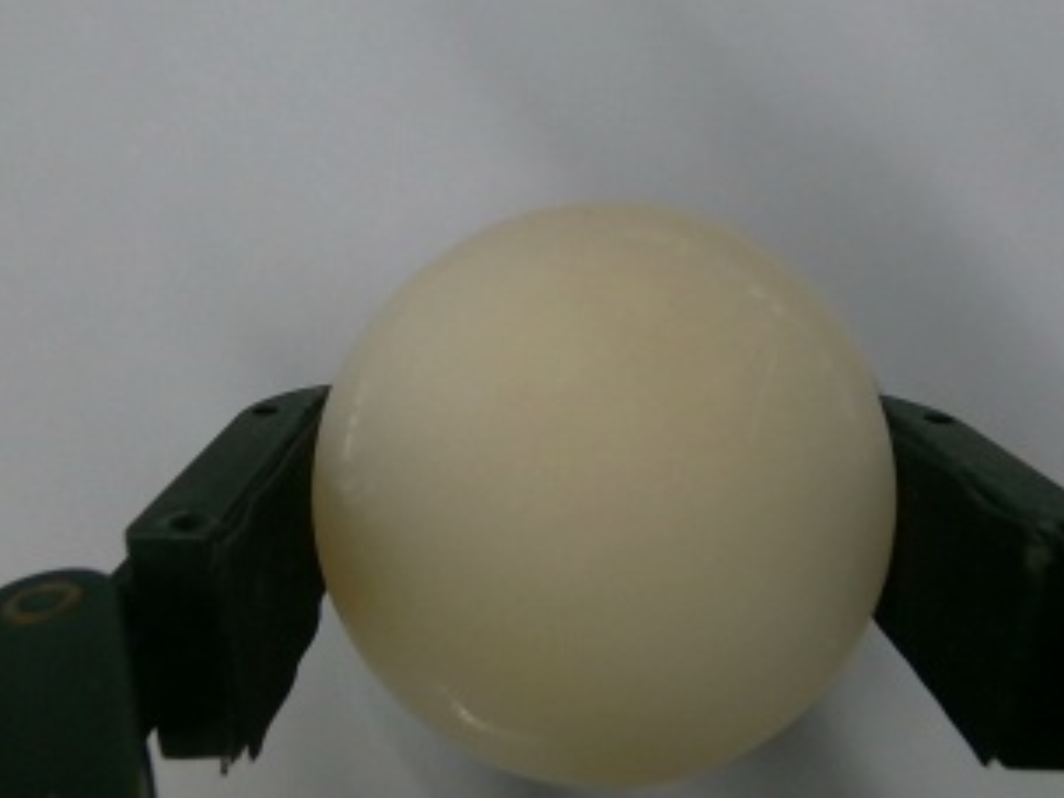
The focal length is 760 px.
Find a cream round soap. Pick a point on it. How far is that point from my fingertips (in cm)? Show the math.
Where the fingertips would meet: pixel (573, 421), depth: about 11.2 cm
Cream round soap: pixel (603, 477), depth: about 7.6 cm
Forward = object depth - fingertip depth = 7.6 - 11.2 = -3.6 cm
Right of the fingertips: about 0.0 cm
Down from the fingertips: about 0.3 cm
Straight-line distance = sqrt(forward^2 + right^2 + down^2) = sqrt((-3.6)^2 + 0.0^2 + 0.3^2) = 3.6 cm
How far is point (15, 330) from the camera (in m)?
0.13
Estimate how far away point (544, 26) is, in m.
0.13
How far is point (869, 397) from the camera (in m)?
0.08
